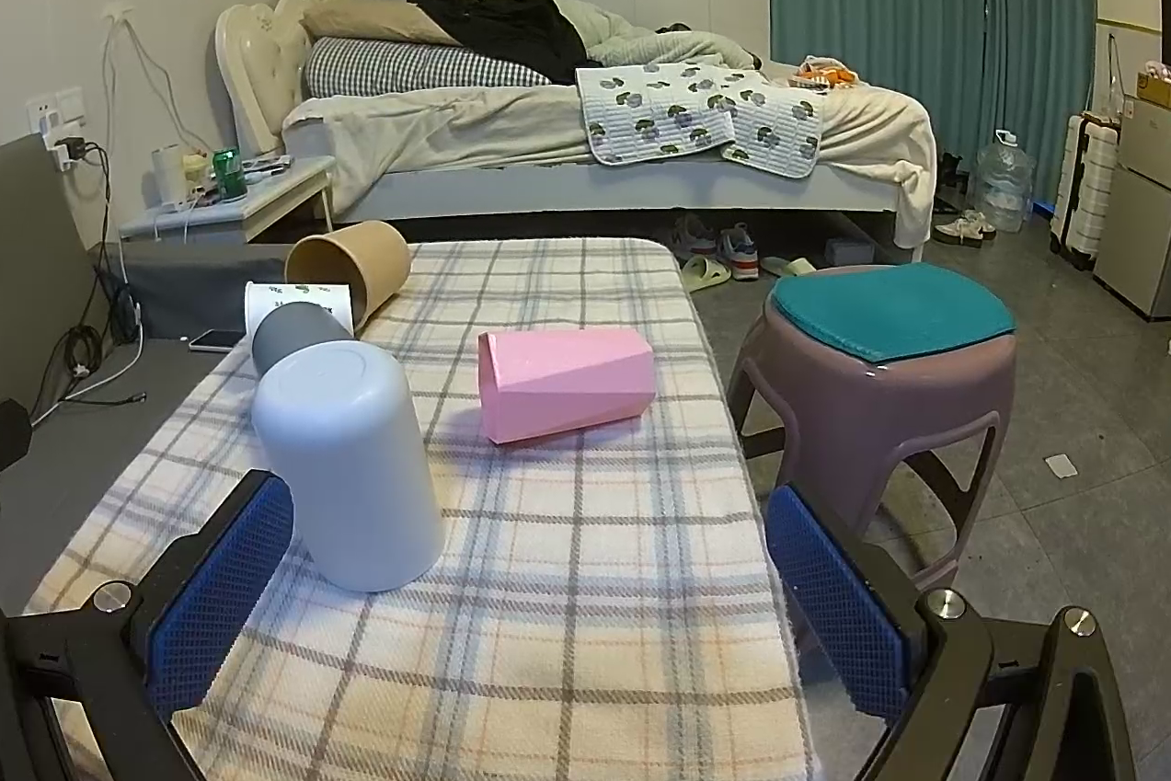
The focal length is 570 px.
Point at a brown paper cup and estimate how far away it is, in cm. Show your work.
Position in the image: (366, 258)
Endpoints: (314, 235), (394, 293)
Apparent size = sqrt((394 - 314)^2 + (293 - 235)^2) = 99 px
Physical size: about 8.5 cm
Depth = focal length * physical size / apparent size = 570 * 8.5 / 99 = 48.9 cm
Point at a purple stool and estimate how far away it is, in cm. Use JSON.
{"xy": [856, 419], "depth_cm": 46.0}
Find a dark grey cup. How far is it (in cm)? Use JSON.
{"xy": [300, 324], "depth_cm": 34.0}
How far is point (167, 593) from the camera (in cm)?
6.2
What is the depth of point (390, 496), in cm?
22.1
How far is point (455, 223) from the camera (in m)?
1.720
